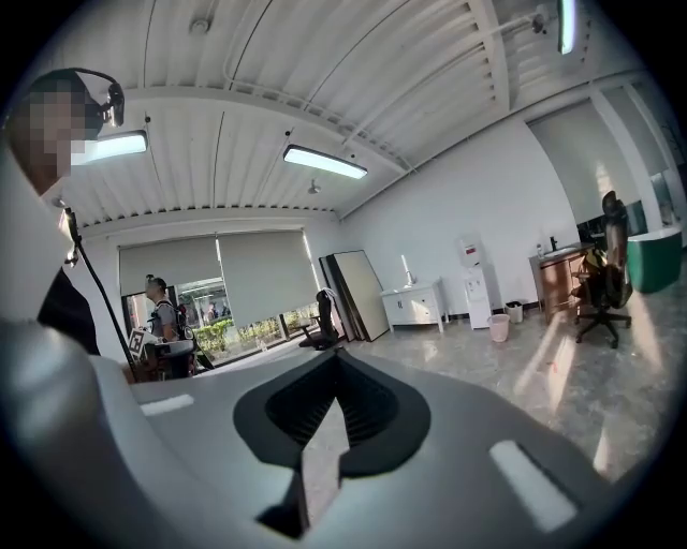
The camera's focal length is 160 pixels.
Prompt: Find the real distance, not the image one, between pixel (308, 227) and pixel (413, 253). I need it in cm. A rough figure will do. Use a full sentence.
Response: The distance separating pixel (308, 227) and pixel (413, 253) is roughly 231 cm.

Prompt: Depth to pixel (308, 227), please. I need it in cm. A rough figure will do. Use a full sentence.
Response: Relative to the camera, pixel (308, 227) sits at a depth of 359 cm.

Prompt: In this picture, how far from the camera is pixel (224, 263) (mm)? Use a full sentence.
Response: In camera coordinates, pixel (224, 263) has a depth of 2539 mm.

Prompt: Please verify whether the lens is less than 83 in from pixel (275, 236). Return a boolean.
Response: False

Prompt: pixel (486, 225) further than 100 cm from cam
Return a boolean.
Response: True

